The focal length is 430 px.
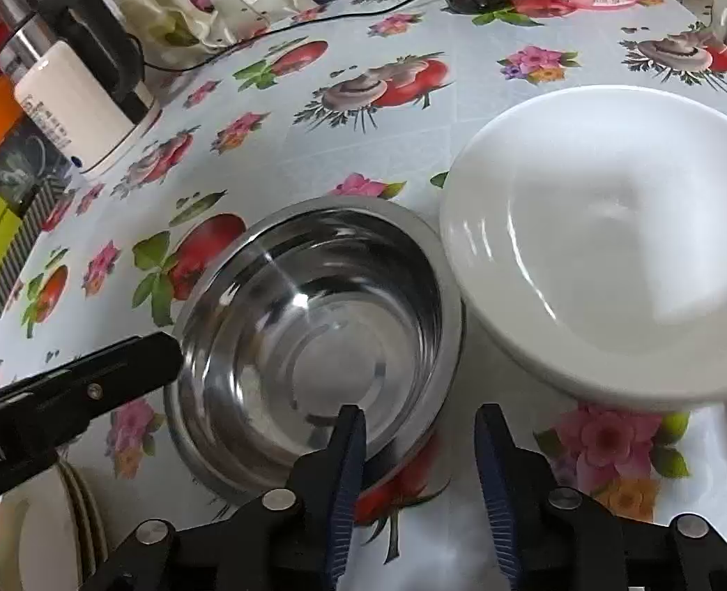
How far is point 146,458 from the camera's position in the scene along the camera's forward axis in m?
0.205

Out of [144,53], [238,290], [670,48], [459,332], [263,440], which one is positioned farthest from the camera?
[144,53]

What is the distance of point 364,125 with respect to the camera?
273 mm

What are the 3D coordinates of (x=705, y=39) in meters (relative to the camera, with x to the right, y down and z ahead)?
(0.247, -0.198, 0.200)

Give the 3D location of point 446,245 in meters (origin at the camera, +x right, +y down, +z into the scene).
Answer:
(0.021, -0.013, 0.105)

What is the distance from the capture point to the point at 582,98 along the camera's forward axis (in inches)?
4.70

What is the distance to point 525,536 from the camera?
65mm

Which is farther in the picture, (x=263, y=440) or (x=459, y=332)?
(x=263, y=440)

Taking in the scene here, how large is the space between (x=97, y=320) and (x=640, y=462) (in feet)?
1.156

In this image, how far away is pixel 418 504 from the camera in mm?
143

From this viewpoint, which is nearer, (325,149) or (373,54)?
(325,149)

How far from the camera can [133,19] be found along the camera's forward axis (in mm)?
420

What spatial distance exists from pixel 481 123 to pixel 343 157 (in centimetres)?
8.8

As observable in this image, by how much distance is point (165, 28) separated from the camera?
45.2cm

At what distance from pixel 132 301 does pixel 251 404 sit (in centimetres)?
17.3

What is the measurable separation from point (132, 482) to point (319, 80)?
0.332 meters

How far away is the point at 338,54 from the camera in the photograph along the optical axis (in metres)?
0.357
